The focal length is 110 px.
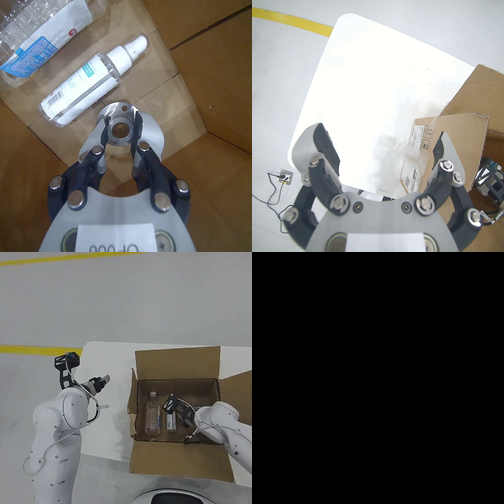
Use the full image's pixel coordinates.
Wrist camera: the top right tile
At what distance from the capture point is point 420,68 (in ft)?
1.37

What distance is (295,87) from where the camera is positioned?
100.3 cm

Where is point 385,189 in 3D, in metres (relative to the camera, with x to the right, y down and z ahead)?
(0.028, 0.238, 0.418)

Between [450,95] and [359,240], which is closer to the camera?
[359,240]

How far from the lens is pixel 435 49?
16.46 inches

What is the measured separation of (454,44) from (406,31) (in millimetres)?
495

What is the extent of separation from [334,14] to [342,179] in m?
1.35

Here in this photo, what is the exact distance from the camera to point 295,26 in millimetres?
998

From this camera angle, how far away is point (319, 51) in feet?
3.33

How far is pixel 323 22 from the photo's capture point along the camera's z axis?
0.98m

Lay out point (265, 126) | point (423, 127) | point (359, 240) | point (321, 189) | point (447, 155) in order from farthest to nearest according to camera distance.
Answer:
1. point (265, 126)
2. point (423, 127)
3. point (447, 155)
4. point (321, 189)
5. point (359, 240)

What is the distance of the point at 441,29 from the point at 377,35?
107.7cm

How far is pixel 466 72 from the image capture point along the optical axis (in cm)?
42.5

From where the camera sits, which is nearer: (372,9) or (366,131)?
(366,131)

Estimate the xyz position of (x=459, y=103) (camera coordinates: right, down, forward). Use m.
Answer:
(0.189, -0.053, 0.251)

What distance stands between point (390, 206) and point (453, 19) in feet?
5.52

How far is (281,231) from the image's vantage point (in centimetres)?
98.3

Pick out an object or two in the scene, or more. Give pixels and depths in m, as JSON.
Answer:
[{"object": "white table", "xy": [359, 83], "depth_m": 0.408}]
